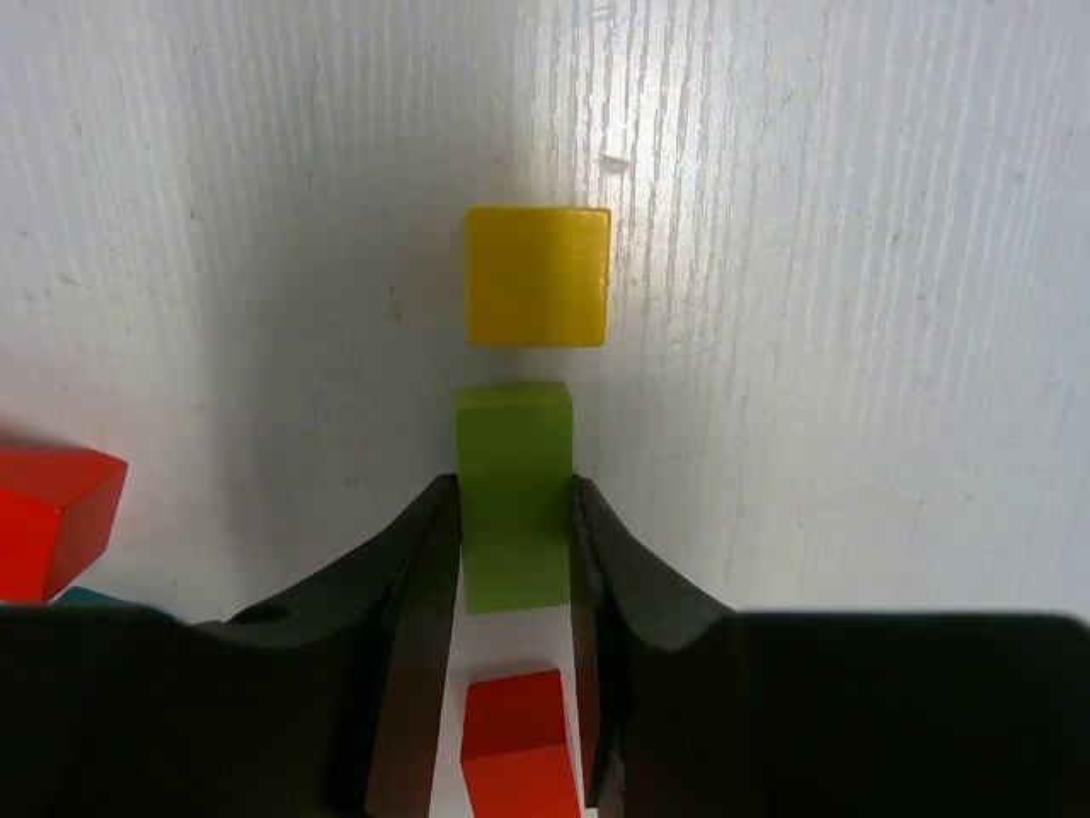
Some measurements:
Input: To be placed on the green cube at x=513, y=426, does the yellow cube at x=539, y=259 have to go down or up in the frame?
Output: Down
Input: Quick check: is the yellow cube at x=539, y=259 less than 0.01m wide? True or false?
Output: False
Input: The green cube at x=513, y=426 is the destination. Which way should the red block at x=58, y=495 be pushed: left or right?
Output: Right
Input: If the red block at x=58, y=495 were picked up and set down at the yellow cube at x=539, y=259, which way would it have moved across the image: left or right?
Output: Right
Input: Judging by the image, which way, down or up, should the yellow cube at x=539, y=259 go to reach the red block at x=58, y=495?
Output: Down
